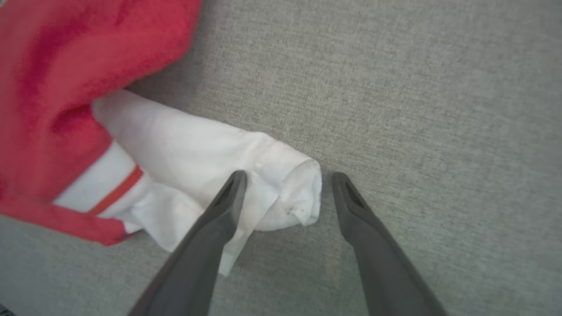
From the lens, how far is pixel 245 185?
10.0 centimetres

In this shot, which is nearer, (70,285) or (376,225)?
(376,225)

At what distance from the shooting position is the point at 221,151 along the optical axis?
102 millimetres

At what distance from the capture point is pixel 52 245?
0.411ft

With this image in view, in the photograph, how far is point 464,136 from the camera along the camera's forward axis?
92 mm

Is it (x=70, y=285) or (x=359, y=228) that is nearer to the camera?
(x=359, y=228)

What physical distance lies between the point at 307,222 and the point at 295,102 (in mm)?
56

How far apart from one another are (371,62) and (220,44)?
74 millimetres

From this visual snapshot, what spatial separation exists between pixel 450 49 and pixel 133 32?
0.136 meters

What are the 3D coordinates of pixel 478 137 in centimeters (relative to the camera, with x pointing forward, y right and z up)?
(9.1, 8.6, 0.9)

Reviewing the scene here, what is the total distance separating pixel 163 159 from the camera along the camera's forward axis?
0.108m

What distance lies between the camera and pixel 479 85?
0.092 meters

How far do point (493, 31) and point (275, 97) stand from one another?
0.104 meters

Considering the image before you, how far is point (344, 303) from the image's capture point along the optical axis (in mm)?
97

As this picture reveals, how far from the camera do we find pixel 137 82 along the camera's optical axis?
0.114m

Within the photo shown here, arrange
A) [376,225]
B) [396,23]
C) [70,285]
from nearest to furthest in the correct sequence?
[376,225]
[396,23]
[70,285]

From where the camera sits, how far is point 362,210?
8.2 centimetres

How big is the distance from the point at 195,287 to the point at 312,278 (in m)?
0.059

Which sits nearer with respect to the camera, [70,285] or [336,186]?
[336,186]

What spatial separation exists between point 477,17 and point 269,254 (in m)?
0.147

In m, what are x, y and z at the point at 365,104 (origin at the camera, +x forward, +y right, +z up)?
(0.097, 0.038, 0.024)

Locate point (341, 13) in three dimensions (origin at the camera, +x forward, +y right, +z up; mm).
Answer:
(101, 29, 69)

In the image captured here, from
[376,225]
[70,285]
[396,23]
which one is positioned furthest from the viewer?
[70,285]
